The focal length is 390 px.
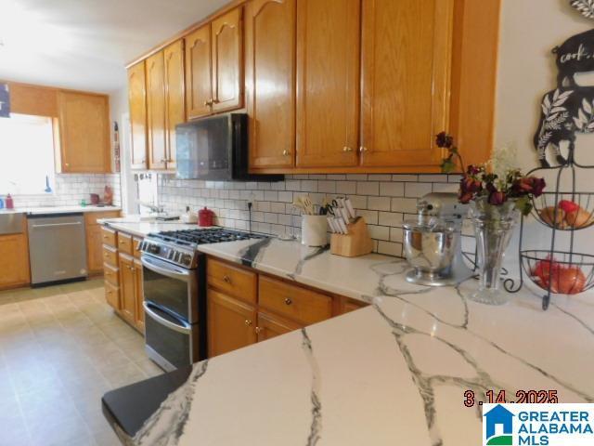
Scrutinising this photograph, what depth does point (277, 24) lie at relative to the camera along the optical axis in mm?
2127

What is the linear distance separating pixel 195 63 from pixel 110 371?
7.41 ft

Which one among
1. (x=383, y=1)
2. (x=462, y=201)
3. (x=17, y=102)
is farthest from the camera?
(x=17, y=102)

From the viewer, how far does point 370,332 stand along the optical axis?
1.07 m

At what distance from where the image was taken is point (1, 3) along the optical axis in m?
2.48

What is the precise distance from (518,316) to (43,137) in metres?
5.73

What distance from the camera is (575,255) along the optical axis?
139cm

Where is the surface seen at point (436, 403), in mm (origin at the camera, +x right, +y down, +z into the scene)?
(263, 339, 724)

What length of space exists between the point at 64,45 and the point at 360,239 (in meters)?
3.08

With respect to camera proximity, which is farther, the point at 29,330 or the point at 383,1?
the point at 29,330

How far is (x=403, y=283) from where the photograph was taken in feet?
4.99

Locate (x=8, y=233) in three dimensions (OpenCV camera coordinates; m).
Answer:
(-3.27, 0.12, 4.37)

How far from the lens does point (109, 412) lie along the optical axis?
2.34 ft

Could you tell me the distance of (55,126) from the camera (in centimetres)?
502

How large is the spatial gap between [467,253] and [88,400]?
229 cm

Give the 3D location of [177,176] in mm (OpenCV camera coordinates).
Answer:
(-923, -363, 2980)

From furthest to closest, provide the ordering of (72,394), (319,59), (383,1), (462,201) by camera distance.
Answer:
(72,394), (319,59), (383,1), (462,201)

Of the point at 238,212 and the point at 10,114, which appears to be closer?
the point at 238,212

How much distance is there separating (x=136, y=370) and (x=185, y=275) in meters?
0.91

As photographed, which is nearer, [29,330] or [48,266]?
[29,330]

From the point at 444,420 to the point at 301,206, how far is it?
5.36 ft

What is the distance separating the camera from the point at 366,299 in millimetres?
1383

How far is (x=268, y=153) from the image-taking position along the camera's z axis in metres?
2.27
